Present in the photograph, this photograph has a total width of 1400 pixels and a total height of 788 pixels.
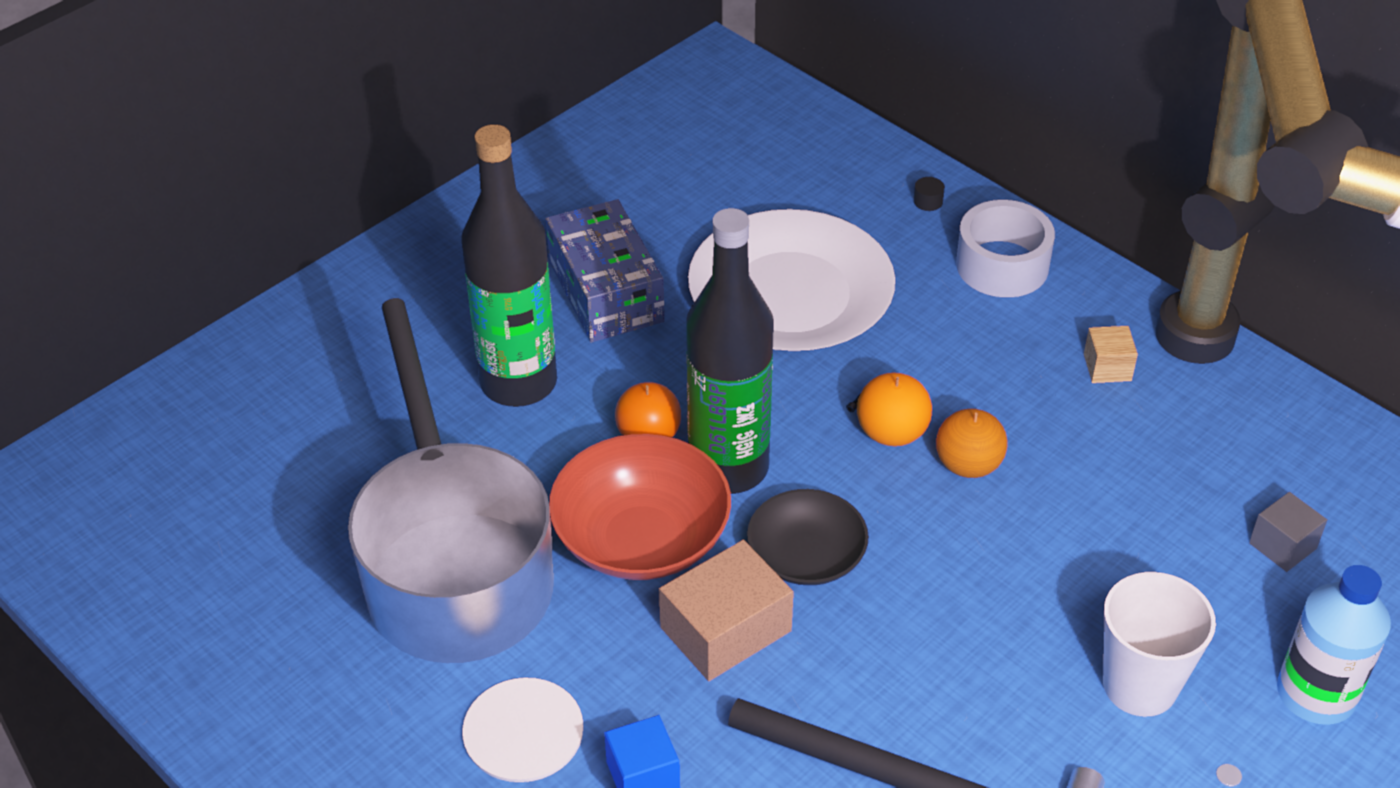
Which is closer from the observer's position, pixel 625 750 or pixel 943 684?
pixel 625 750

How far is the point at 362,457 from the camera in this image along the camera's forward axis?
70.12 inches

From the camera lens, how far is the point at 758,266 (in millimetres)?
1955

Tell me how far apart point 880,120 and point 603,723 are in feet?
2.783

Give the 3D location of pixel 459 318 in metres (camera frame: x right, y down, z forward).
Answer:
(-0.242, -0.076, 1.909)

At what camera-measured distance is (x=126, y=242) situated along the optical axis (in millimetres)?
1768

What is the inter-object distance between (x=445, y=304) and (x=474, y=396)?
135 mm

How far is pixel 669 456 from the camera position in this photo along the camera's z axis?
5.692 ft

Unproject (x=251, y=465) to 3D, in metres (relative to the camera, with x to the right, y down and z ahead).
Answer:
(-0.420, 0.067, 1.775)

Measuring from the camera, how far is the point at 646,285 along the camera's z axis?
1.858 metres

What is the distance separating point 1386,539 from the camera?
170.7cm

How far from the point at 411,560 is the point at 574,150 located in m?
0.591

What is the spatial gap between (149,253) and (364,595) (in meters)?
0.414

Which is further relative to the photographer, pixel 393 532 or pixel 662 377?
pixel 662 377

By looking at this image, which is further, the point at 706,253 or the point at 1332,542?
the point at 706,253

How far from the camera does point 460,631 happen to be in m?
1.585

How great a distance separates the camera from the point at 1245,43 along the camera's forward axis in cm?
161.7
